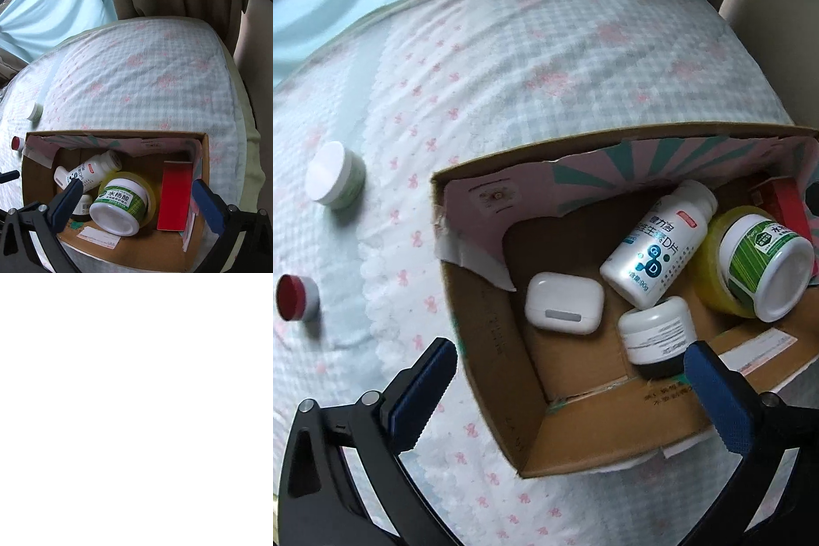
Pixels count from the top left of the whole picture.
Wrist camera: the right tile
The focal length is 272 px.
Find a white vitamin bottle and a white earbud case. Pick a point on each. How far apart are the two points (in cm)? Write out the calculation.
White vitamin bottle: at (658, 244), depth ≈ 17.8 cm
White earbud case: at (564, 302), depth ≈ 19.7 cm
Gap across the image ≈ 7.6 cm
Depth gap = 19.7 - 17.8 = 1.9 cm
Straight-line distance = √(gap across the image² + depth gap²) = √(7.6² + 1.9²) = 7.8 cm
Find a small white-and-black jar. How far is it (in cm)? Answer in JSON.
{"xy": [658, 336], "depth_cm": 16.9}
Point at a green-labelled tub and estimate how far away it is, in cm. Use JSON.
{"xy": [767, 269], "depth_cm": 14.2}
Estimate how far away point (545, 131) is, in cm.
23.1
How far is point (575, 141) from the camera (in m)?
0.130
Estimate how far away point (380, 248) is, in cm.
21.7
